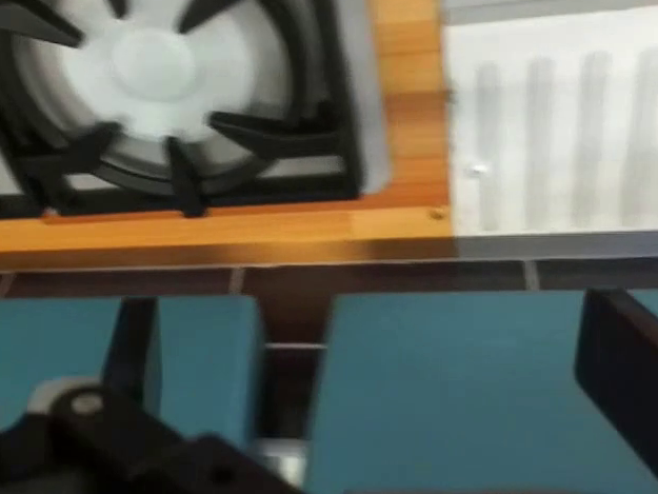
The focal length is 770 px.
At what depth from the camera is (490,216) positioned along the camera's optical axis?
339 millimetres

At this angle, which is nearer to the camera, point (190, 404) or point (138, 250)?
point (190, 404)

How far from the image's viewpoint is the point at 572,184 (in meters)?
0.324

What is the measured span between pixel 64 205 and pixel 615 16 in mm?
226

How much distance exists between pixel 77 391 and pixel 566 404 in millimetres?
200

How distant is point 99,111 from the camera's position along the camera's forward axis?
29.2 cm

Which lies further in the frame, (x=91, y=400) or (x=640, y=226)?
(x=640, y=226)

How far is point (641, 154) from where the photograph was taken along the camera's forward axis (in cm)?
31.0

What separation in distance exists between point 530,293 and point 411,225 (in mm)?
61

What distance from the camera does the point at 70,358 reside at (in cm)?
31.1

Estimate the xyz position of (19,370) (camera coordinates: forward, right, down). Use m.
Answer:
(0.311, -0.129, 0.052)

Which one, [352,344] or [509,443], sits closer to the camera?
[509,443]

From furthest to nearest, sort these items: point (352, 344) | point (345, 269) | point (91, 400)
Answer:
1. point (345, 269)
2. point (352, 344)
3. point (91, 400)

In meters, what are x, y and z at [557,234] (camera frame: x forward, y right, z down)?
(0.341, 0.096, -0.006)

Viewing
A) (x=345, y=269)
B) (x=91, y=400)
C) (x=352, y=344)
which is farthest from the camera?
(x=345, y=269)

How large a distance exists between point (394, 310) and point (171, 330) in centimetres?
9.1

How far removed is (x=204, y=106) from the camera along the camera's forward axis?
0.932ft

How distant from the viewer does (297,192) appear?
304 mm

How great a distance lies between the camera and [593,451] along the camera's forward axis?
257mm

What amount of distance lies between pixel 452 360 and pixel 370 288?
0.234ft

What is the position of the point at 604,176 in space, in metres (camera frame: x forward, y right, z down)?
(0.319, 0.108, -0.028)

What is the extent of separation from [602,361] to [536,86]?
16.8 centimetres

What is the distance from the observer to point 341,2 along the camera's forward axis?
0.849 ft
